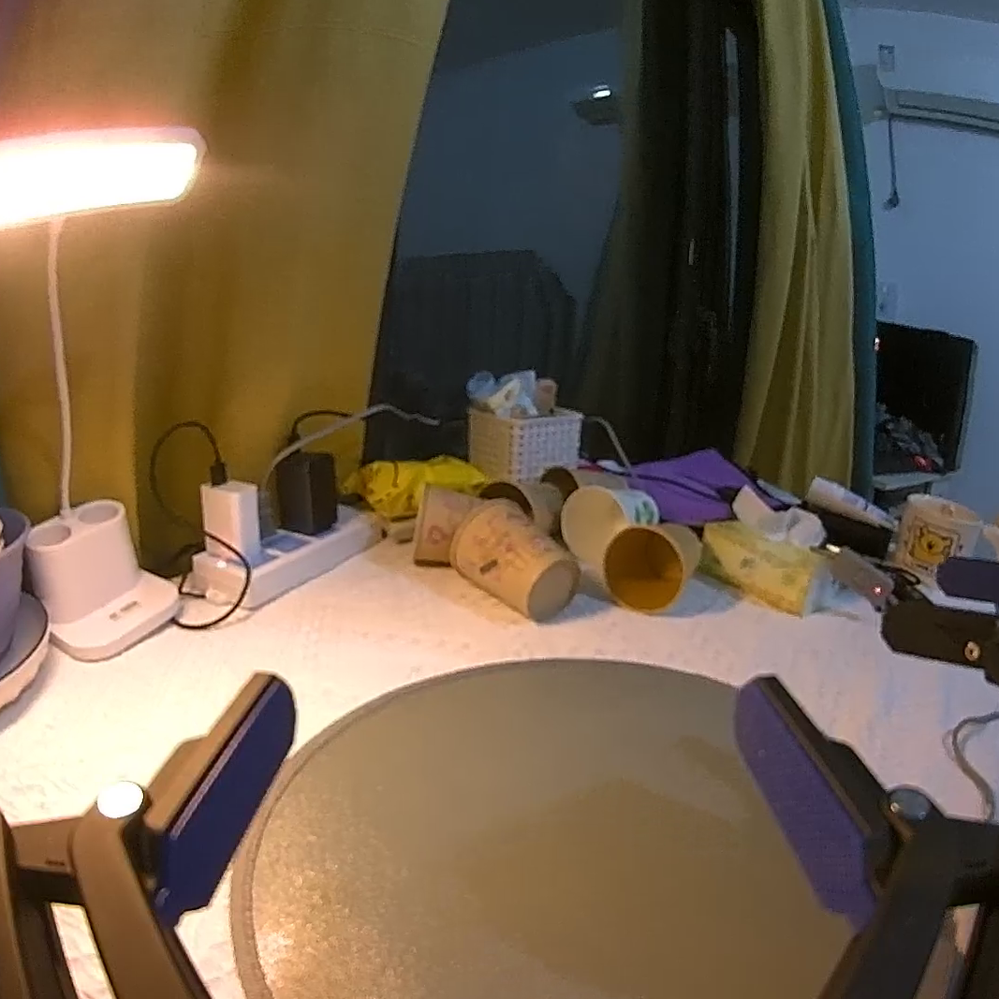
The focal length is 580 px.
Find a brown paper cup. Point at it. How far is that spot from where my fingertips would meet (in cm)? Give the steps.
Where the fingertips would meet: pixel (508, 674), depth ≈ 13.1 cm
Brown paper cup: pixel (501, 551), depth ≈ 42.3 cm
Ahead = object depth - fingertip depth = 42.3 - 13.1 = 29.2 cm
Right of the fingertips ≈ -0.6 cm
Down from the fingertips ≈ -1.5 cm
Total distance = √(ahead² + right² + down²) = √(29.2² + (-0.6)² + (-1.5)²) = 29.2 cm
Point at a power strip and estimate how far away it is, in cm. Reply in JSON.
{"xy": [292, 556], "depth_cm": 44.2}
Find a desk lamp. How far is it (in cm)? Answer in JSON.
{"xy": [90, 581], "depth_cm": 32.8}
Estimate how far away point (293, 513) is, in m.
0.480
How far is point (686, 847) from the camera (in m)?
0.218
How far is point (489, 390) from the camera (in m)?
0.609
